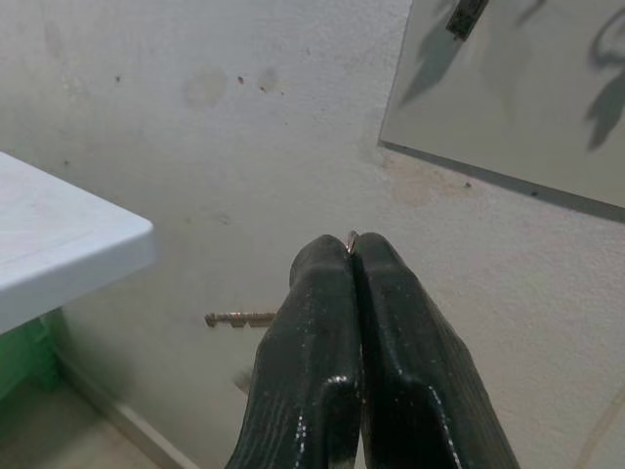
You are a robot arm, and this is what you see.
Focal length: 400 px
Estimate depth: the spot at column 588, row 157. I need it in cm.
29.6 cm
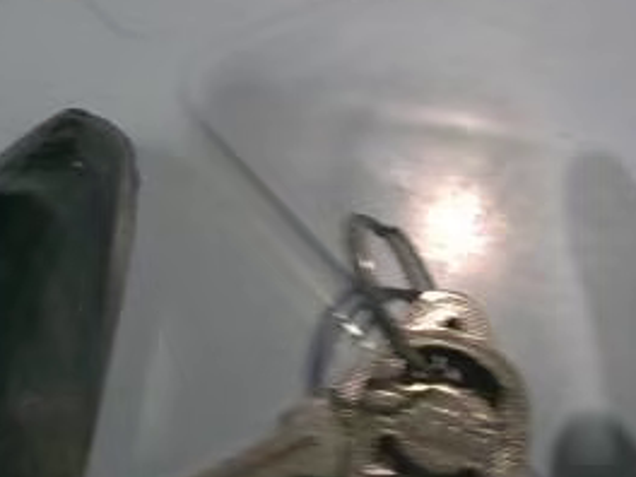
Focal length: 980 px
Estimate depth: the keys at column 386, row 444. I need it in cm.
10.7 cm
